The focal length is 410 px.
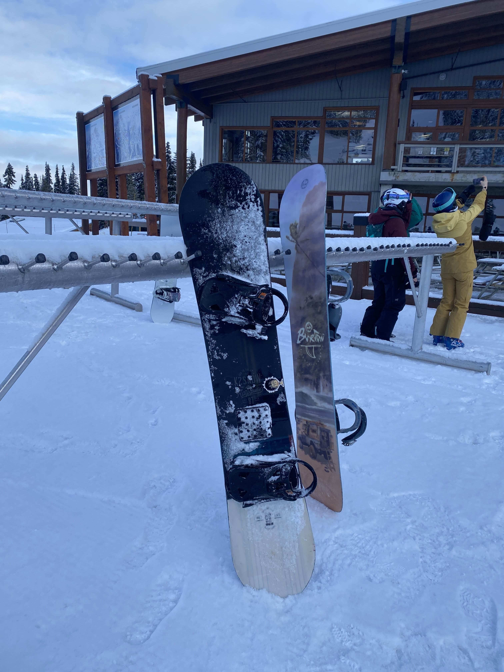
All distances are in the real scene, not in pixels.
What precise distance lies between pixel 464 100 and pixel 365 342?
12759 millimetres

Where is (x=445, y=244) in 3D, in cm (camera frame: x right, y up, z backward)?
(177, 83, -371)

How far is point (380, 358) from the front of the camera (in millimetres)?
3953

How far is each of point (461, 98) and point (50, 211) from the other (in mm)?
13665

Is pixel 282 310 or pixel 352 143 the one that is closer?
pixel 282 310

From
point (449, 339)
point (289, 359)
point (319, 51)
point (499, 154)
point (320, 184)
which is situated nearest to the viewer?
point (320, 184)

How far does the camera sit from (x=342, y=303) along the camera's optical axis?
640 cm

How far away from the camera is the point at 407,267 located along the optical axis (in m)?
3.80

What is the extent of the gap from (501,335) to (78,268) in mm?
5104

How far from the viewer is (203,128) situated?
48.9 feet

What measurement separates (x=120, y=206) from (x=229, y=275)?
3.23 metres

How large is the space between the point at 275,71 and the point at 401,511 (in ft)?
43.1

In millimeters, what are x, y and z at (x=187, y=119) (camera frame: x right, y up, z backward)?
(-2012, 6730, -12633)

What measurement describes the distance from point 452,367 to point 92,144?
8.41 metres

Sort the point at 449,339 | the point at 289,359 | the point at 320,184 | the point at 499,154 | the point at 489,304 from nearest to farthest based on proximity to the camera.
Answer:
the point at 320,184
the point at 289,359
the point at 449,339
the point at 489,304
the point at 499,154

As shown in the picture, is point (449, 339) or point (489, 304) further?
point (489, 304)

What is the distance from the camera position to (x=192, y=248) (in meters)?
1.51

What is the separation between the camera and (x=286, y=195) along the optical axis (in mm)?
2037

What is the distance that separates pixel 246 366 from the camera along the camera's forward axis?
1535 mm

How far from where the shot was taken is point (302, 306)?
1.85m

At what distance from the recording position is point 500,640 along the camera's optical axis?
125 centimetres

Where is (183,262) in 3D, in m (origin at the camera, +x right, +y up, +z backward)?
(-0.25, 0.27, -1.50)

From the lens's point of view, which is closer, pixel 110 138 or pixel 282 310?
pixel 282 310
